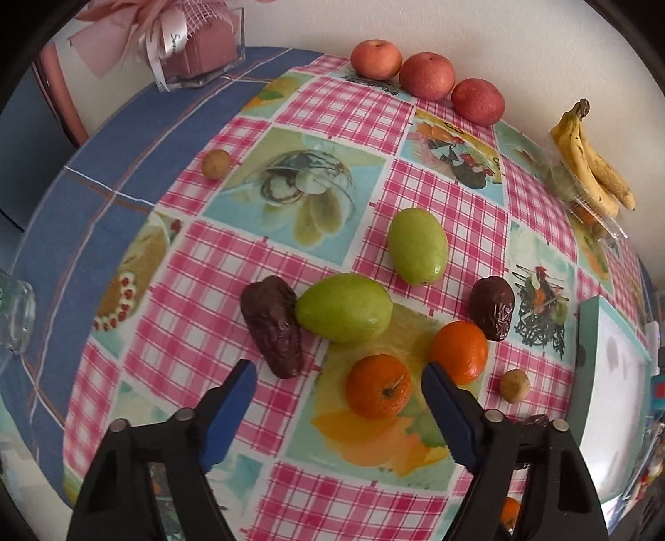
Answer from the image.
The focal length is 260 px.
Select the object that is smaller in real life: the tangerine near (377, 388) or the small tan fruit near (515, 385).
The small tan fruit.
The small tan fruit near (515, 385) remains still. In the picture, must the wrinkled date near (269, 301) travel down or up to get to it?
Down.
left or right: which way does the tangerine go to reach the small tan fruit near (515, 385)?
Right.
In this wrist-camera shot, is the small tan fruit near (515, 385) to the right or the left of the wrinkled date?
Right.
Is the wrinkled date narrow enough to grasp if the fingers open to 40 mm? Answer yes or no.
Yes.
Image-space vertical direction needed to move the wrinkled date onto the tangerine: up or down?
Down.
